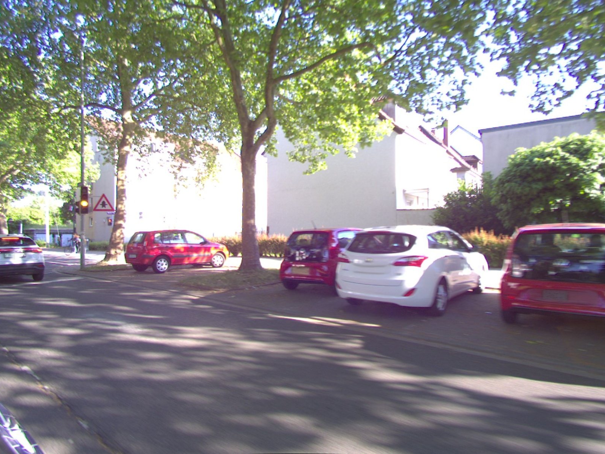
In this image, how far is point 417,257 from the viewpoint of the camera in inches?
235

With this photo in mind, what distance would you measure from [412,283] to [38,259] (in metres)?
11.4

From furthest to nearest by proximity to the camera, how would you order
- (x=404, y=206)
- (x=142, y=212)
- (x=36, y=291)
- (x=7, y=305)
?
(x=142, y=212)
(x=404, y=206)
(x=36, y=291)
(x=7, y=305)

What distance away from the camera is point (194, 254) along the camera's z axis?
46.5 feet

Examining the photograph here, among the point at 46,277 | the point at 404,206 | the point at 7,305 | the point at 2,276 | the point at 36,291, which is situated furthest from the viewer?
the point at 404,206

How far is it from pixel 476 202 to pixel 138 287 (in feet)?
47.4

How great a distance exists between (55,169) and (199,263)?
22009mm

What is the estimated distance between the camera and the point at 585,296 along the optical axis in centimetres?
480

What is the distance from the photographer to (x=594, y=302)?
4.90 m

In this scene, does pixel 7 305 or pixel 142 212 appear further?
pixel 142 212

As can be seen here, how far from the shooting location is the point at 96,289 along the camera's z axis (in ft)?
32.4

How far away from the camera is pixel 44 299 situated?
8.48 m

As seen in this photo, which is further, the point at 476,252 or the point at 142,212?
the point at 142,212

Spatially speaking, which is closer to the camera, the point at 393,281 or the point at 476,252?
the point at 393,281

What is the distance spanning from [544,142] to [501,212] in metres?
2.95

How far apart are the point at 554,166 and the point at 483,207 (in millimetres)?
4819

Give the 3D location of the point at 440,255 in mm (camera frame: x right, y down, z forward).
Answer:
(2273, 458, 6244)

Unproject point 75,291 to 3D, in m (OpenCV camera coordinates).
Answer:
(-5.83, 1.61, 9.65)

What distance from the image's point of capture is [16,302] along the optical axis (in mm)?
8341

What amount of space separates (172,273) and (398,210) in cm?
1345

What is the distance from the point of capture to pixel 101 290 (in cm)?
980

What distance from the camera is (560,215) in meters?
13.6

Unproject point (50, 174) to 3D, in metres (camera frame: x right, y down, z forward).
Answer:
(-20.90, -4.22, 31.01)
